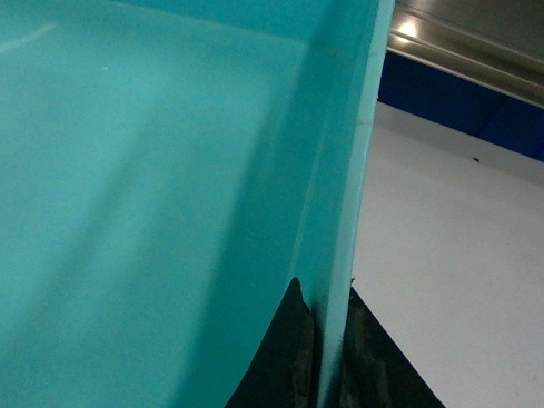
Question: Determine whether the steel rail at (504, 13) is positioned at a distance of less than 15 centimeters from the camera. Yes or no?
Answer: no

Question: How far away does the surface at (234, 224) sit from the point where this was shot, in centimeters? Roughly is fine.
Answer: 20 centimeters

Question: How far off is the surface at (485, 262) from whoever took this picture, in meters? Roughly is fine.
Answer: 0.35 meters

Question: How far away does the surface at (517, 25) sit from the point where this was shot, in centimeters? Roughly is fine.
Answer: 31 centimeters

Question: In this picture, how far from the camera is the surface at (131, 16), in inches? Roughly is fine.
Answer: 9 inches

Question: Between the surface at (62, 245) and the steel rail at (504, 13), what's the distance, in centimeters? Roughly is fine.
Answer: 32 centimeters

